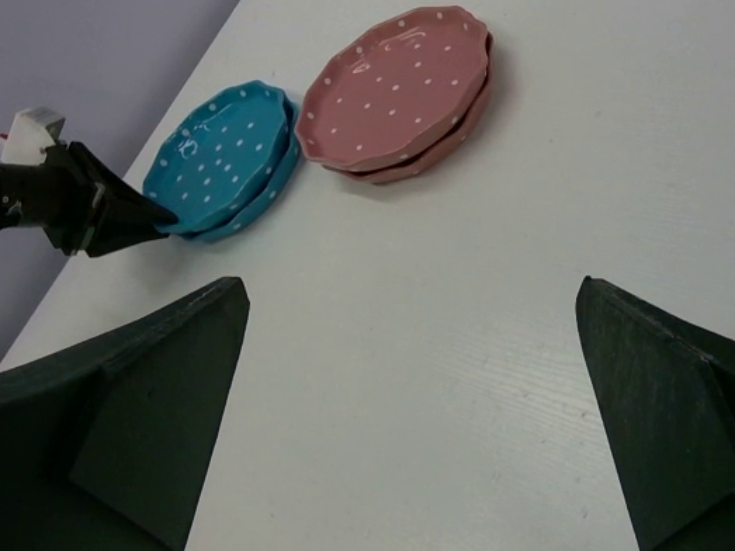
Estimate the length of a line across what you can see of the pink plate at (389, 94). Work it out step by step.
True size ≈ 19.1 cm
Edge pixels: (308, 158), (483, 24)
Apparent size = √((483 − 308)² + (158 − 24)²) = 220 px
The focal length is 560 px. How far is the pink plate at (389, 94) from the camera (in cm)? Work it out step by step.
Distance from the camera = focal length × true size / apparent size = 560 × 19.1 / 220 = 48.6 cm
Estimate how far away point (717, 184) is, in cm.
34.4
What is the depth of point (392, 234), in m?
0.46
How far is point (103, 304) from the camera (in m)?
0.62
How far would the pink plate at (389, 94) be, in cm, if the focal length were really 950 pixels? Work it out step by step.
Distance from the camera = focal length × true size / apparent size = 950 × 19.1 / 220 = 82.5 cm
